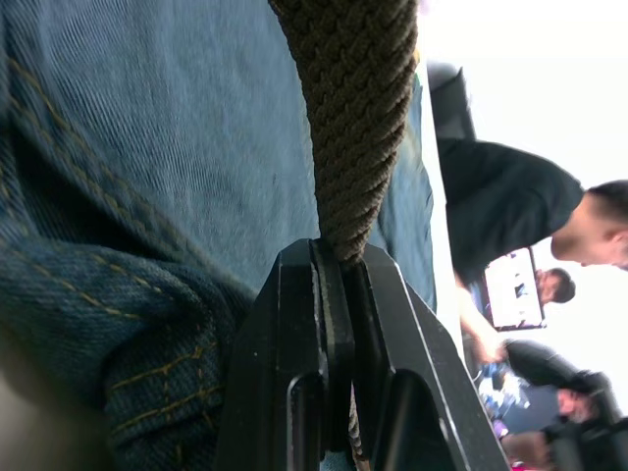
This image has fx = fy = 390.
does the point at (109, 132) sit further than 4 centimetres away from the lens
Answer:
yep
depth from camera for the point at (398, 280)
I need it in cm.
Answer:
Approximately 7.1 centimetres.
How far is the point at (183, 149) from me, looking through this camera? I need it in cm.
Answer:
About 11.1 centimetres.
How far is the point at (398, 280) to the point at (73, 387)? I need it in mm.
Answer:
They're about 64 millimetres apart.
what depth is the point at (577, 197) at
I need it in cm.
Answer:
Roughly 92.9 centimetres.
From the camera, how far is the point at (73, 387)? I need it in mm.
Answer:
About 72 millimetres from the camera.
